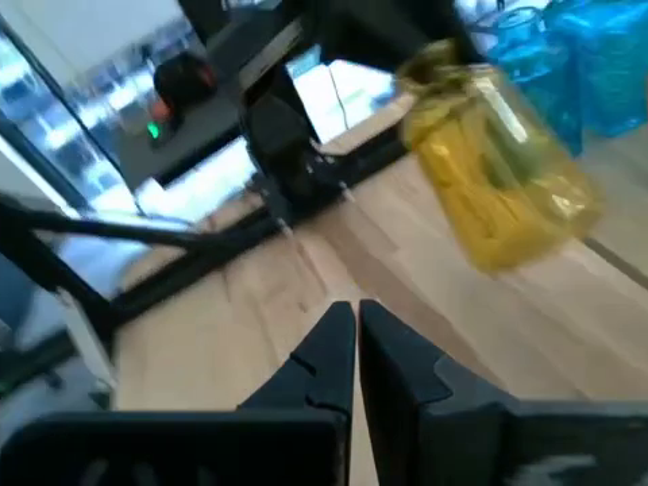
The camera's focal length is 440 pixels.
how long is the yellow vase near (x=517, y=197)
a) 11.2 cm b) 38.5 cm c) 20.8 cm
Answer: a)
